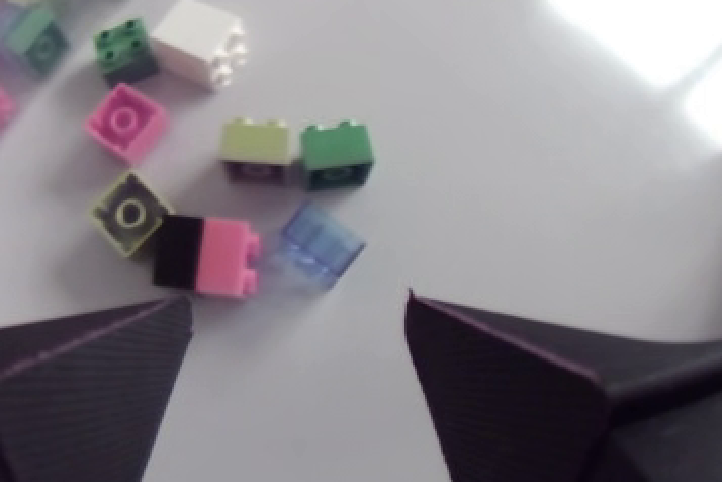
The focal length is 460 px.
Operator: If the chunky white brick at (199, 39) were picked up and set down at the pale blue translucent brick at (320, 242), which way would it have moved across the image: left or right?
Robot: right
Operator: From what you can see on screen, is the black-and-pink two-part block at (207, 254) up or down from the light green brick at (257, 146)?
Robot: down
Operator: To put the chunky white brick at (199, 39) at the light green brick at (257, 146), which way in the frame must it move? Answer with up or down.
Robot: down
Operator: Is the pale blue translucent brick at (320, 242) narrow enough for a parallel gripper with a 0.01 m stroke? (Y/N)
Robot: N
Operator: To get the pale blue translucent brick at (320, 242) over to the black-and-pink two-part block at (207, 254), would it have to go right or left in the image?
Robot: left
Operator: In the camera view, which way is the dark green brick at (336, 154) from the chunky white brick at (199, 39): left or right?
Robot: right
